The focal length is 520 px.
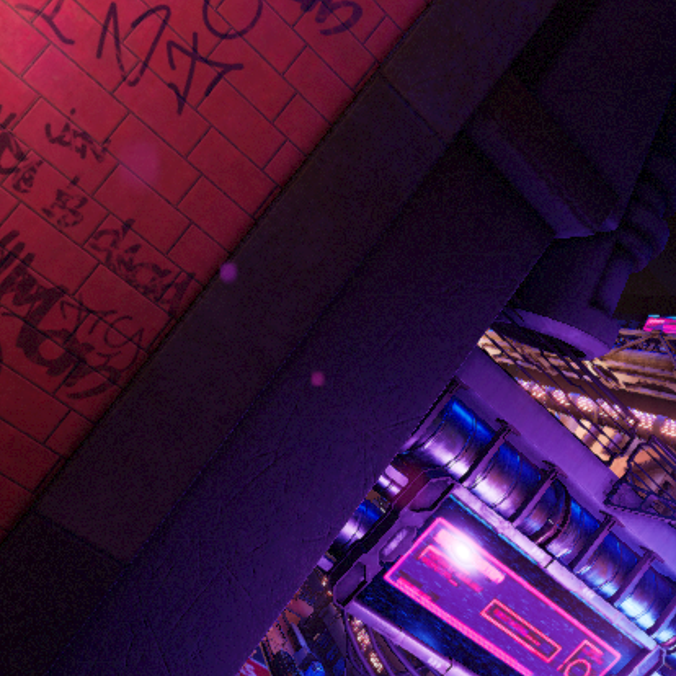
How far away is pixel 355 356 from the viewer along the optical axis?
7.76 meters

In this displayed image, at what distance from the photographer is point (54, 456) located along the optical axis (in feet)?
18.2

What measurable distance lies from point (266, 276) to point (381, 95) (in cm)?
254

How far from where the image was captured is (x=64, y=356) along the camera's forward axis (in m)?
5.49

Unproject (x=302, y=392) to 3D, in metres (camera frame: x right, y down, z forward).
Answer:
(-0.54, 0.78, 7.52)

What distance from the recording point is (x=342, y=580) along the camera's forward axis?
943 centimetres

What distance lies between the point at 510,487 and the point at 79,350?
8.75 meters

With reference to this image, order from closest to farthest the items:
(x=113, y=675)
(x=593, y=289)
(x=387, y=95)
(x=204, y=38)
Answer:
(x=204, y=38)
(x=387, y=95)
(x=113, y=675)
(x=593, y=289)

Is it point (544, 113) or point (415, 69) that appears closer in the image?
point (415, 69)

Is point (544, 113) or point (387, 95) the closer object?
point (387, 95)

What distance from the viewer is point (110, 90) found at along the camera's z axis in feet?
17.6

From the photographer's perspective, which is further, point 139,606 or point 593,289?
point 593,289

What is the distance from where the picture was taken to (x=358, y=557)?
9.30 meters

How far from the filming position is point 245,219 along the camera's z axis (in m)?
6.08

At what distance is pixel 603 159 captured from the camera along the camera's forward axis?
936 centimetres

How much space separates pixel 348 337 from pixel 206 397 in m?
2.57

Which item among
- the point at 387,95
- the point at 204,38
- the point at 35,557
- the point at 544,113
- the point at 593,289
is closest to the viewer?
the point at 35,557

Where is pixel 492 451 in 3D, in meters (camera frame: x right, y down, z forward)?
(2.89, 2.17, 10.45)

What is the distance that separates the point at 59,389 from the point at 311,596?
147 ft

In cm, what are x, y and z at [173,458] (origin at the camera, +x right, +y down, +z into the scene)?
(-188, 136, 576)

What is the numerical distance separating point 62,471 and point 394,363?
4751 mm

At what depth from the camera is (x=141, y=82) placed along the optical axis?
5485 millimetres

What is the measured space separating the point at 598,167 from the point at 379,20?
491cm
